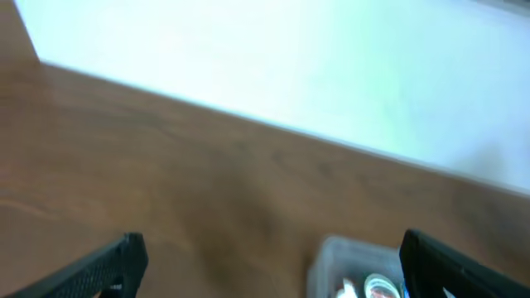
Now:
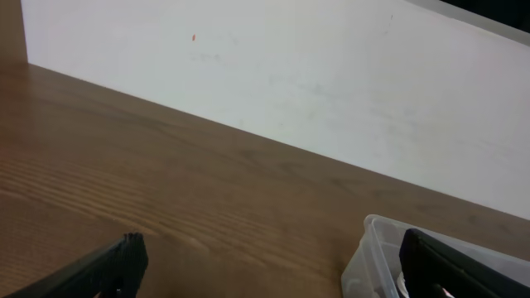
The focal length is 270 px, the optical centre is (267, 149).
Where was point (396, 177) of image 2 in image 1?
[390, 158]
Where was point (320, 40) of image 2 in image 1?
[311, 33]
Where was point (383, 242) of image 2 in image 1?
[340, 255]
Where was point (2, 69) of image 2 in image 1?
[19, 72]
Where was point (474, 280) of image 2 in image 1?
on the gripper
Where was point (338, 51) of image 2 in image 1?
[330, 44]
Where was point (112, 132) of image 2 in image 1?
[120, 138]
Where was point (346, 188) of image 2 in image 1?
[334, 177]
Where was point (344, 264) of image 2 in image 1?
[313, 260]
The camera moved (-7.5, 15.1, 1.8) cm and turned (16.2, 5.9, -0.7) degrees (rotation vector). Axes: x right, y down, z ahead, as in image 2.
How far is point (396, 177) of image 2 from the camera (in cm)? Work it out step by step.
Same point in image 1: (390, 158)
Lens distortion: small
Without the rotation = (390, 158) rotated by (-16.2, -5.9, 0.7) degrees = (362, 237)
Disparity in y = 237 - 177 = 60 px
Pixels from centre = 237 - 149 = 88 px
Depth = (focal length * move down - pixels from centre * move ahead) / disparity = (270 * 15.1 - 88 * 1.8) / 60 = (4077 - 158.4) / 60 = 3918.6 / 60 = 65.3 cm
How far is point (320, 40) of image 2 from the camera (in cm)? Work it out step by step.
Same point in image 1: (311, 33)
Lens distortion: small
Without the rotation = (311, 33) rotated by (-16.2, -5.9, 0.7) degrees = (281, 117)
Disparity in y = 117 - 40 = 77 px
Pixels from centre = 117 - 149 = -32 px
Depth = (focal length * move down - pixels from centre * move ahead) / disparity = (270 * 15.1 - (-32) * 1.8) / 77 = (4077 - (-57.6)) / 77 = 4134.6 / 77 = 53.7 cm
